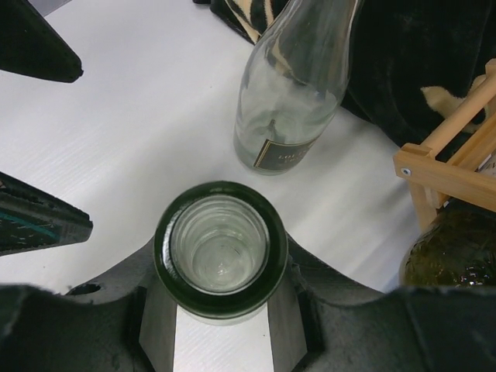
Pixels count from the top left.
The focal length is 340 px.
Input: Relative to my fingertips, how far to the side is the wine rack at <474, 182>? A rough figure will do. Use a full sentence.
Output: To line the gripper up with the wine rack at <474, 182>, it needs to move 6 inches to the right.
